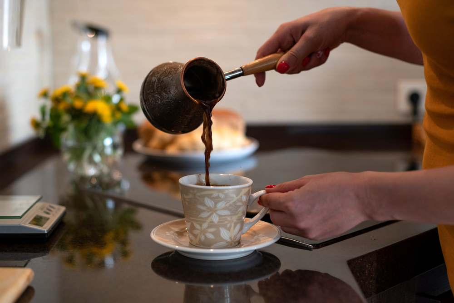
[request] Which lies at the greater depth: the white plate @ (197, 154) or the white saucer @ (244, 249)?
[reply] the white plate
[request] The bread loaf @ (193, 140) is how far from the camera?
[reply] around 1143 mm
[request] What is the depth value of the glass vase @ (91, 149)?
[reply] around 1037 mm
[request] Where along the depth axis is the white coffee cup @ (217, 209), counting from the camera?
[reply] around 655 mm
